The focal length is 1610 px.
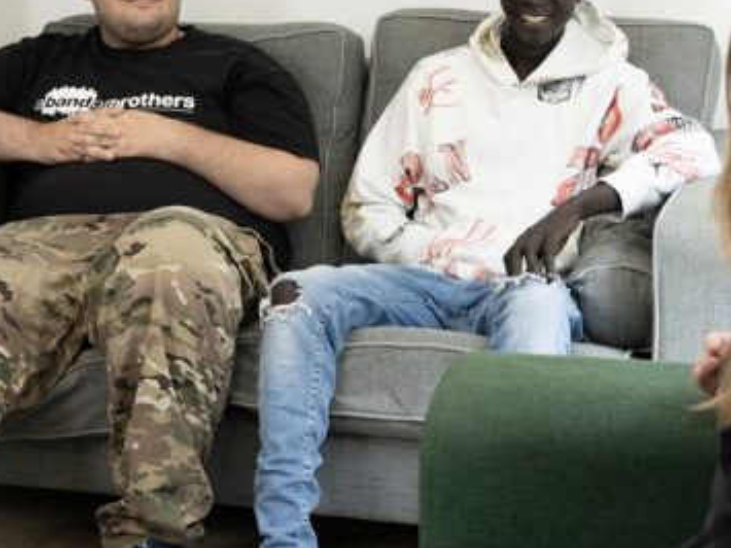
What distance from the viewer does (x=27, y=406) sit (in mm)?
2552

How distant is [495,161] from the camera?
278 cm

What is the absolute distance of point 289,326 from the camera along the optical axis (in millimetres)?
2426

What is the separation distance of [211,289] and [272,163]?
0.40m

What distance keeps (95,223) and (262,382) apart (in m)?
0.55

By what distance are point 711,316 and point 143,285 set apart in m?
0.86

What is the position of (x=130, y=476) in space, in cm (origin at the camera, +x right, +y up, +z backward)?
(-34, -30, -238)

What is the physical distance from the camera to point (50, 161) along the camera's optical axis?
9.50 feet

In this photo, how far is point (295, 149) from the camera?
2.84 meters

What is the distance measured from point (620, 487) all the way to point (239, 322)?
1068mm

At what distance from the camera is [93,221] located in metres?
2.81

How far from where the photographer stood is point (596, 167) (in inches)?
109

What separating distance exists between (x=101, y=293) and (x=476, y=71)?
2.57ft

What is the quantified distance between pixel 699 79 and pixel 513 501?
1.53m

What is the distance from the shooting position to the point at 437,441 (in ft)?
5.30

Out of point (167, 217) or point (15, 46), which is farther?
point (15, 46)

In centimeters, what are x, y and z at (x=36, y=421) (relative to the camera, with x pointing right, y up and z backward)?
(-53, -23, -260)

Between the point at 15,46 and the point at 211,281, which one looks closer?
the point at 211,281

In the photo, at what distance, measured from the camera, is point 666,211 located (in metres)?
2.44

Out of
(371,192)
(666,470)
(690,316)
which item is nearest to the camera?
(666,470)

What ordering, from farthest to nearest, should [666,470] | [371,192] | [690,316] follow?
1. [371,192]
2. [690,316]
3. [666,470]

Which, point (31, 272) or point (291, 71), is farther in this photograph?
point (291, 71)

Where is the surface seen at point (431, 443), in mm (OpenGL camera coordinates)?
(66, -170, -1620)
